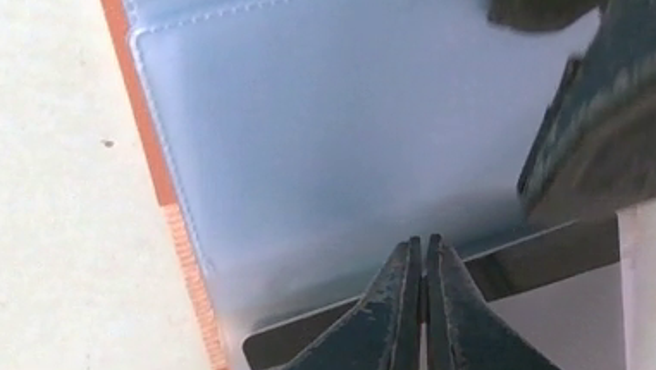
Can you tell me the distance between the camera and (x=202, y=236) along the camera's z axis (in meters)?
0.15

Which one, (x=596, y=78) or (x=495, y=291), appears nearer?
(x=596, y=78)

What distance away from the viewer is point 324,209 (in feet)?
0.48

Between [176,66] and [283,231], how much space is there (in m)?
0.04

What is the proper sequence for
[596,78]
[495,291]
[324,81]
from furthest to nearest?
[495,291] → [324,81] → [596,78]

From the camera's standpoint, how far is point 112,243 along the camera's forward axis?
0.15m

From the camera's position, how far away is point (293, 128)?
0.457 ft

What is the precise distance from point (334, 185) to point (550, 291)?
0.06 meters

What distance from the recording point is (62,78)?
0.437 ft

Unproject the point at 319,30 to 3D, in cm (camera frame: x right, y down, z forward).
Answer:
(-0.1, -2.7, 13.3)

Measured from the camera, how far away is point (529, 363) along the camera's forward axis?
0.275 feet

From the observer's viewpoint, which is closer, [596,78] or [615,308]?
[596,78]

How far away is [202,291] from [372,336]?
67 millimetres

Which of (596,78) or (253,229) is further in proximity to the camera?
(253,229)

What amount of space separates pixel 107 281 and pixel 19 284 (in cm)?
1.5

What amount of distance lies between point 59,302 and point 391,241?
0.07m

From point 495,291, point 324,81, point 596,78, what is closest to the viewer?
point 596,78

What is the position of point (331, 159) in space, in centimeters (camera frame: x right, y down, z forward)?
(0.1, -0.5, 14.3)

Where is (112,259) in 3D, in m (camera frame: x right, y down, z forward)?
(-0.041, 0.014, 0.150)

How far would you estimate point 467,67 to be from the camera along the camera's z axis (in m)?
0.14

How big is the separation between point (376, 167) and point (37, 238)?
0.06m

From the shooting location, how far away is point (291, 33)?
13.2 centimetres

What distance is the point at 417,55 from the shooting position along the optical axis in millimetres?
137
